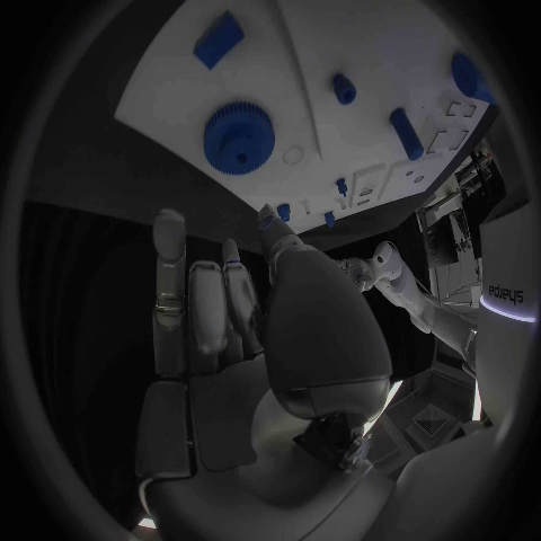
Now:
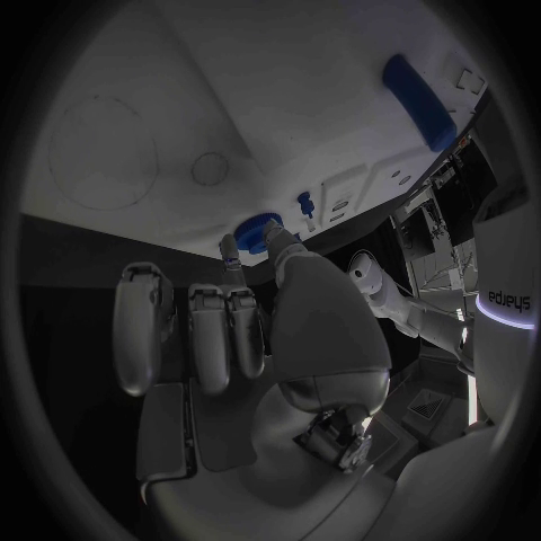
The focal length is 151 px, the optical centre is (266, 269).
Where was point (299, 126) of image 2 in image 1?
[344, 141]
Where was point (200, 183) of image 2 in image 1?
[285, 160]
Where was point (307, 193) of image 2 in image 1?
[343, 179]
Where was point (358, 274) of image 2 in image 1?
[380, 260]
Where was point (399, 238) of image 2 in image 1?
[425, 242]
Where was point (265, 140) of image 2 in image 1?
[327, 146]
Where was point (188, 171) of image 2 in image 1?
[282, 152]
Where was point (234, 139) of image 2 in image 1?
[310, 141]
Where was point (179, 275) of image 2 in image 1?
[237, 230]
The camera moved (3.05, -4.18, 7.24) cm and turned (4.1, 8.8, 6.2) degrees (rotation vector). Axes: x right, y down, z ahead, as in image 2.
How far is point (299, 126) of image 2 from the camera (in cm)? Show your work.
Match in image 1: (344, 141)
Lens distortion: too large to triangulate
Estimated depth ≈ 6.2 cm
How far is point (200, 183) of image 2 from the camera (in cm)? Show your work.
Match in image 1: (285, 160)
Lens distortion: too large to triangulate
Estimated depth ≈ 8.8 cm
